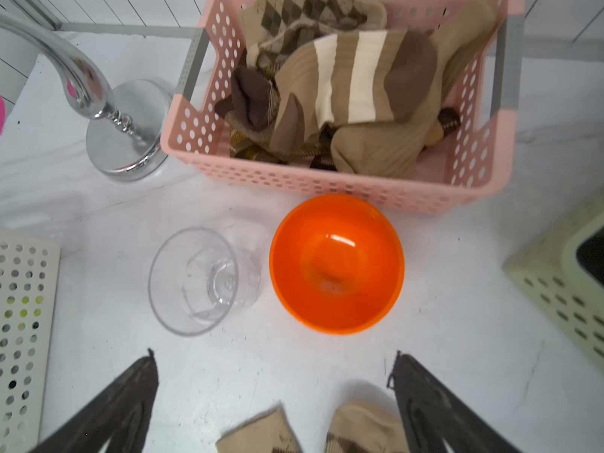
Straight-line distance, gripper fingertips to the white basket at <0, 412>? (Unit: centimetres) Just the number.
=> 38.3
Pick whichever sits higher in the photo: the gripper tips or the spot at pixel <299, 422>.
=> the gripper tips
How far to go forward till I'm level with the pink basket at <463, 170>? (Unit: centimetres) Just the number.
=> 16.3
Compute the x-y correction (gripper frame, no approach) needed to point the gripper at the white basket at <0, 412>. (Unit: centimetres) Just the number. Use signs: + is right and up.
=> [-30.4, -21.0]
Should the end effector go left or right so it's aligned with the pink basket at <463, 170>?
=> right
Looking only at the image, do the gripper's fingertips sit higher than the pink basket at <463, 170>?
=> no
